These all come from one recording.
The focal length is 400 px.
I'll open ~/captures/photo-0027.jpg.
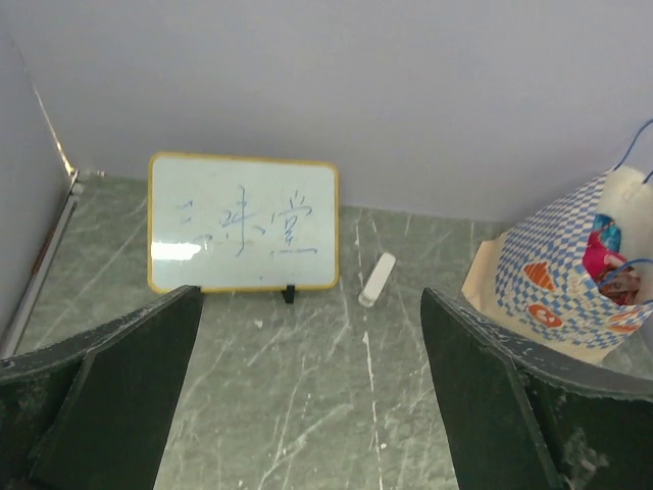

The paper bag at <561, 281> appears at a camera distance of 55.1 cm.
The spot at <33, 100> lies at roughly 58.3 cm from the camera.
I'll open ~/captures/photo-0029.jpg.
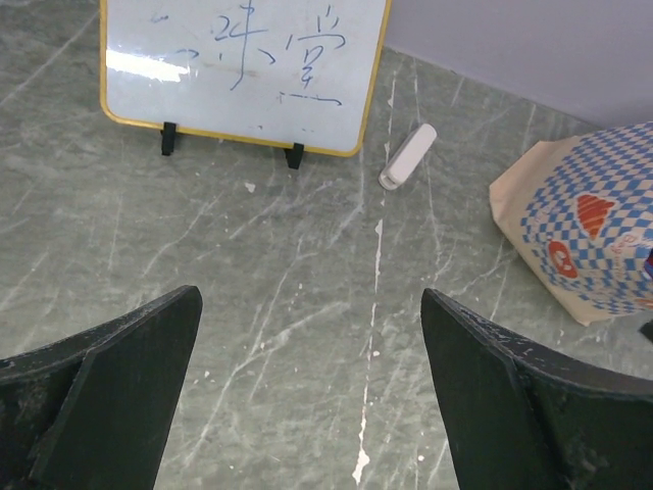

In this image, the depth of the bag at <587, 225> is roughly 47.9 cm.
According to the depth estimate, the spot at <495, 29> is 55.6 cm from the camera.
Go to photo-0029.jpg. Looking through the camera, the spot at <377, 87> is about 58.2 cm away.
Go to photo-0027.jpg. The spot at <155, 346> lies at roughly 12.0 cm from the camera.
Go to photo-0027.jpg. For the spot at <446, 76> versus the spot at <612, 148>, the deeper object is the spot at <612, 148>.
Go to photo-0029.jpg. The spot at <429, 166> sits 58.7 cm from the camera.
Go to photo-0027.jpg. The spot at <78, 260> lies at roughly 62.3 cm from the camera.
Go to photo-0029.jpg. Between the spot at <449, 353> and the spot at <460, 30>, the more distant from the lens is the spot at <460, 30>.
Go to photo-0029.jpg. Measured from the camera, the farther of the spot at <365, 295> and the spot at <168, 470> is the spot at <365, 295>.
